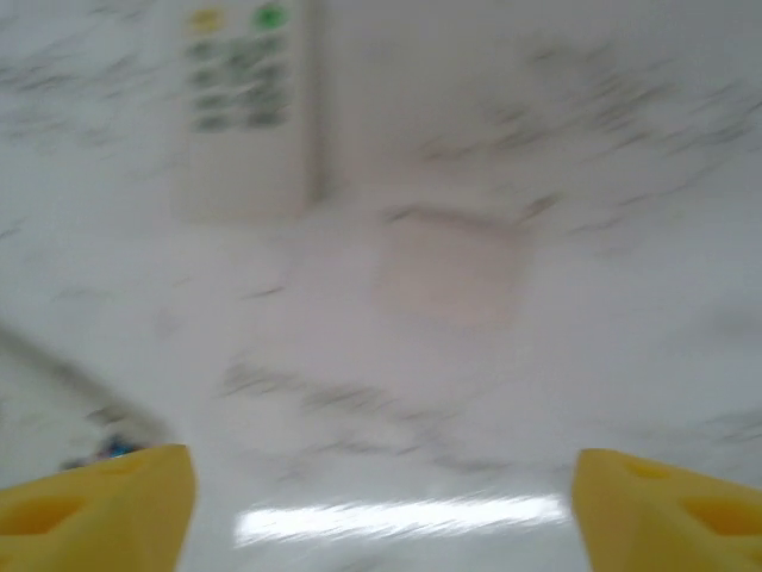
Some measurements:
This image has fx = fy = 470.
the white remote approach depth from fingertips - 12.9 cm.
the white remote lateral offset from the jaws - Left 5.2 cm.
